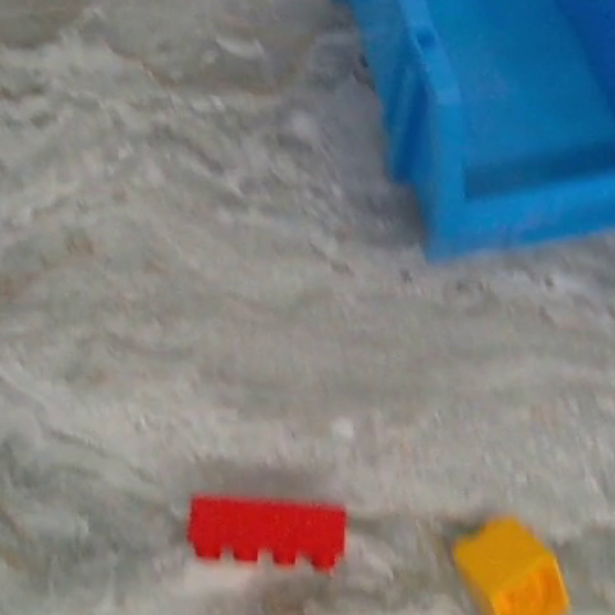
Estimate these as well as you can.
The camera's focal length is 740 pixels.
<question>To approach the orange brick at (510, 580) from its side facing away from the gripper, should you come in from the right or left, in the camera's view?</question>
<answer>Right</answer>
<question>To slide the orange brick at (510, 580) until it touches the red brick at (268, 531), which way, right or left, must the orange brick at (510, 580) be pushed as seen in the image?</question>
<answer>Left</answer>
